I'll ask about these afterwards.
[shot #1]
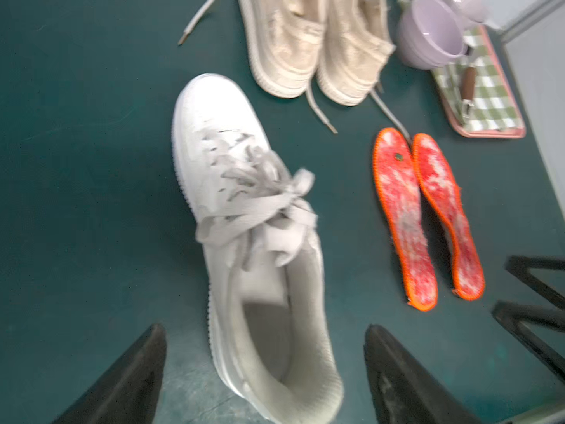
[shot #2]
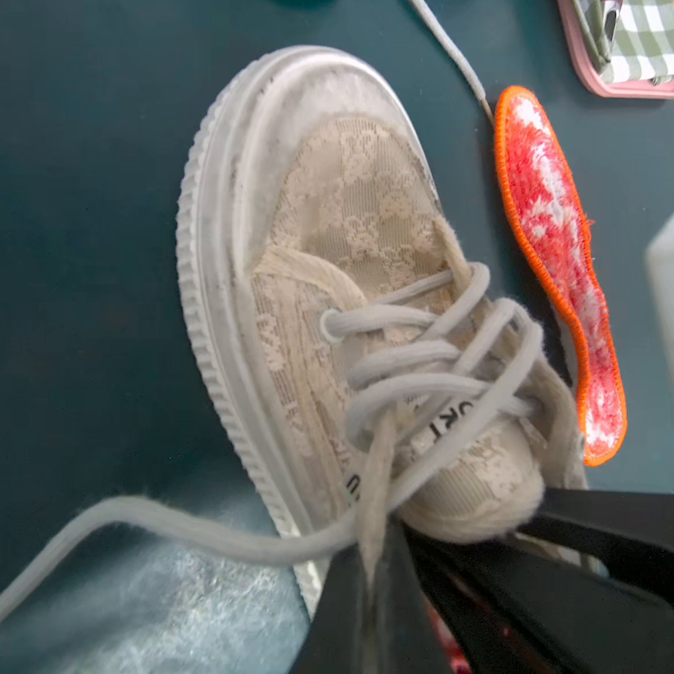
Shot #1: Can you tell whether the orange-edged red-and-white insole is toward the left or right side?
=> right
